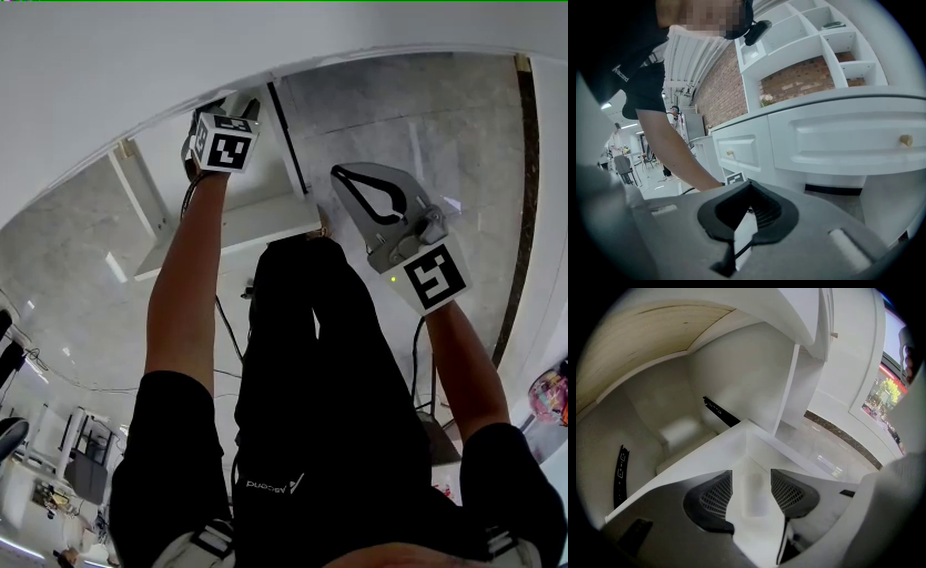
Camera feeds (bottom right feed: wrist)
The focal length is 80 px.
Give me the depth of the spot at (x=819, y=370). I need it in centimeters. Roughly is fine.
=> 34 cm
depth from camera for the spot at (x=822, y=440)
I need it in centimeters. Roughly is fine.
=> 57 cm
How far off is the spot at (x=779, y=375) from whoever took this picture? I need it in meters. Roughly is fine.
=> 0.09 m
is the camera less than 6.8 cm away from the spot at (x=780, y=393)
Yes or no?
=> No
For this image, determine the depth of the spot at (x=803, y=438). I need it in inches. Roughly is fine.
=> 24 in
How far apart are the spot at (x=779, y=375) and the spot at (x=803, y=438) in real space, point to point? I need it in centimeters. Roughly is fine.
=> 67 cm
